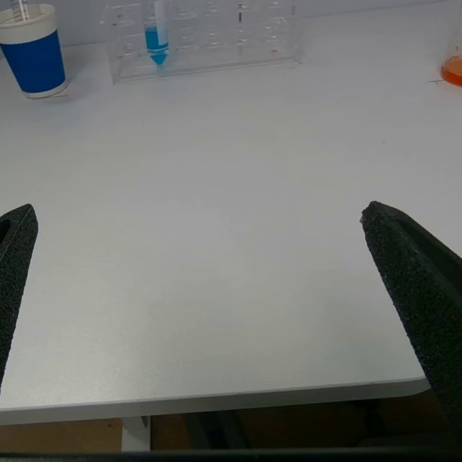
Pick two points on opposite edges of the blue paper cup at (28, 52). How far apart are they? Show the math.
Actual span ≈ 6.5 cm
Opposite edges: (6, 58), (60, 44)
Apparent span = √((60 - 6)² + (58 - 44)²) = 56 px
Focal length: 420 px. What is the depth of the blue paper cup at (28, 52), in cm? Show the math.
Distance from the camera = focal length × actual span / apparent span = 420 × 6.5 / 56 = 48.8 cm
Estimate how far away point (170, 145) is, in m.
0.40
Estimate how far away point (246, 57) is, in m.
0.53
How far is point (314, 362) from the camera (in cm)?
22.0
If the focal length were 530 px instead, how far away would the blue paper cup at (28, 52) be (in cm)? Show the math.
Distance from the camera = focal length × actual span / apparent span = 530 × 6.5 / 56 = 61.5 cm
